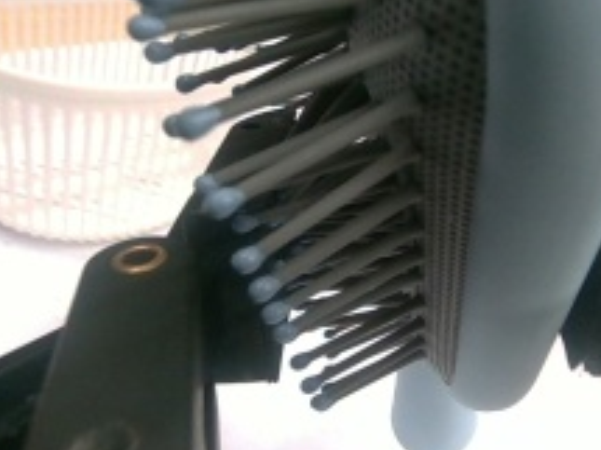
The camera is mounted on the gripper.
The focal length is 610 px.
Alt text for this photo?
A close-up of a blue-grey hairbrush beside a black gripper, with a white basket in the background.
The brush located at 566,115 vs the point at 507,314, which is nearer the lens?
The brush located at 566,115
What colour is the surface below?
White
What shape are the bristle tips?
The bristle tips are small and rounded, like little balls.
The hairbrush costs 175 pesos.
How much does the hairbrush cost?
175 pesos
